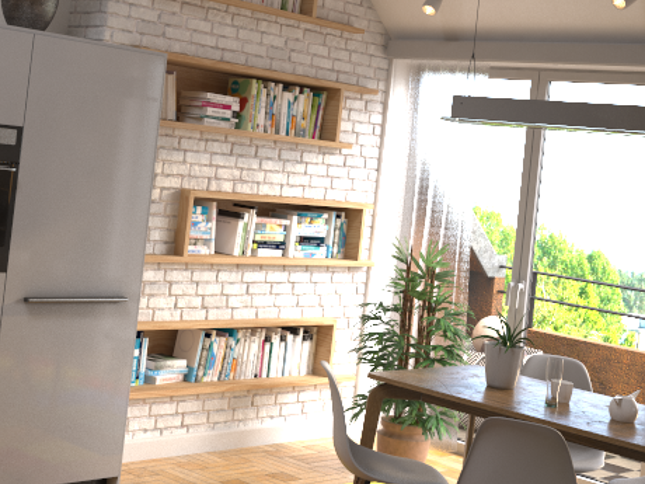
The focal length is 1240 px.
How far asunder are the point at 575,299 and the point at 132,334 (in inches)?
105

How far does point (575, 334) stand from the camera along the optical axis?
7.06 metres

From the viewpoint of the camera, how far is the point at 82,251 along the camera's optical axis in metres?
5.30

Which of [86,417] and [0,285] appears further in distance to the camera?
[86,417]

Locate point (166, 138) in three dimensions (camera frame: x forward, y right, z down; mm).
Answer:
(6249, -789, -521)

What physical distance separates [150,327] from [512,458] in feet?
7.92

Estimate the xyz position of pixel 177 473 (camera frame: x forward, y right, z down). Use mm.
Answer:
(6213, -716, 1126)

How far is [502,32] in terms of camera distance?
7.01m

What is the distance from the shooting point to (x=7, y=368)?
5.08 meters

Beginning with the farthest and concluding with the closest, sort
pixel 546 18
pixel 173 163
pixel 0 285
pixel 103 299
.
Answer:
pixel 546 18 > pixel 173 163 > pixel 103 299 > pixel 0 285

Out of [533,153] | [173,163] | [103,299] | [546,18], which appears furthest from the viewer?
[533,153]

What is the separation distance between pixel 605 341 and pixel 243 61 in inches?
96.2

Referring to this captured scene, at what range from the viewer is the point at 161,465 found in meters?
6.33

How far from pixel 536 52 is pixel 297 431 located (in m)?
2.51

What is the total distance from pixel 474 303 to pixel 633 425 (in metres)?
2.65

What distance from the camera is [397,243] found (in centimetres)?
746

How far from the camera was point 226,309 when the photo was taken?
6752 millimetres

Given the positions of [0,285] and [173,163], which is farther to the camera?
[173,163]

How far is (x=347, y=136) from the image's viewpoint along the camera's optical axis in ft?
24.1

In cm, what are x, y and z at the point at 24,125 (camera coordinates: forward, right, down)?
(497, -121, -47)

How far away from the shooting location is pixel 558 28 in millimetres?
6761

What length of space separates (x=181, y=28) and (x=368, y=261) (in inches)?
79.2
